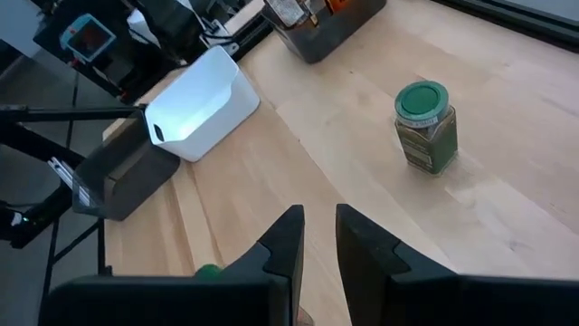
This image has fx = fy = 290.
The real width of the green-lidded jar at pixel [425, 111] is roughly 5.3cm.
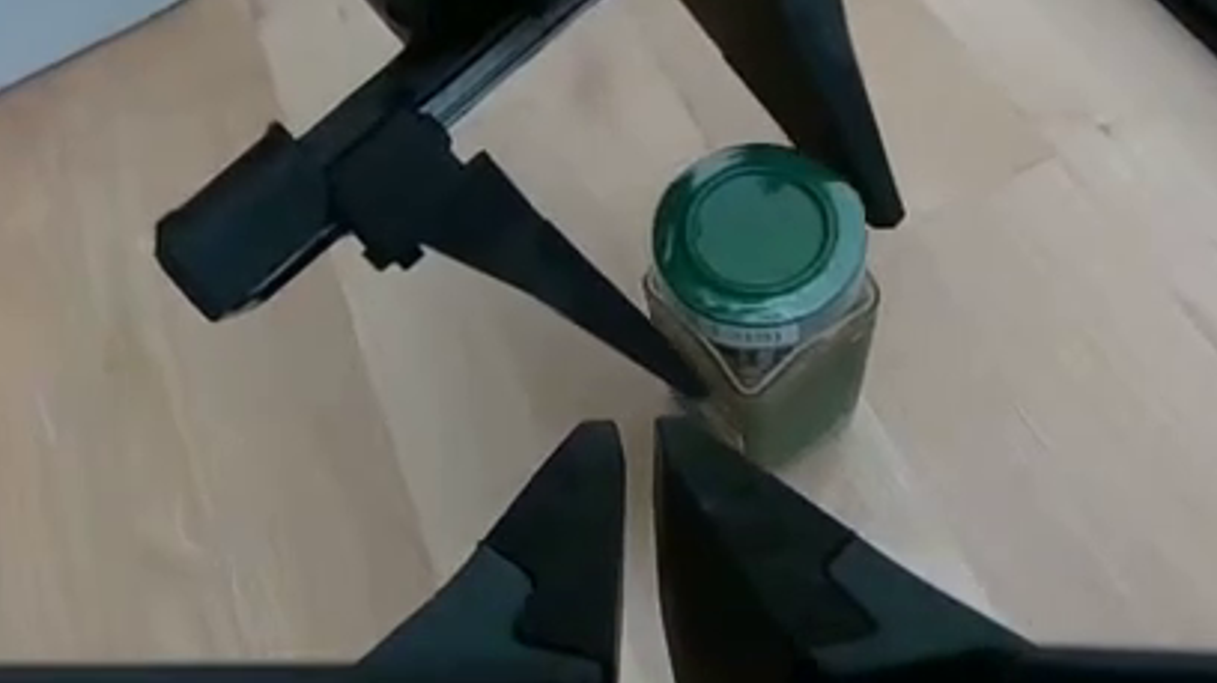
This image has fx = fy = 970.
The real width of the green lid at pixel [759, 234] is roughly 4.3cm.
